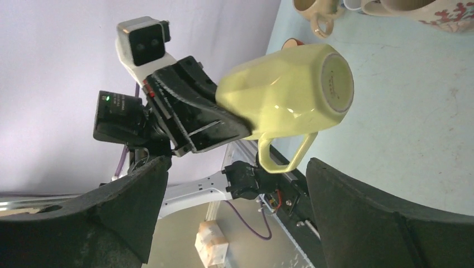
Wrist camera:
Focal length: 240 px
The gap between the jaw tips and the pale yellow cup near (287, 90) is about 72 mm.
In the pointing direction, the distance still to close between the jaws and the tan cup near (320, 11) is 389 mm.
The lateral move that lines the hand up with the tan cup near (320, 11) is 157 mm right.
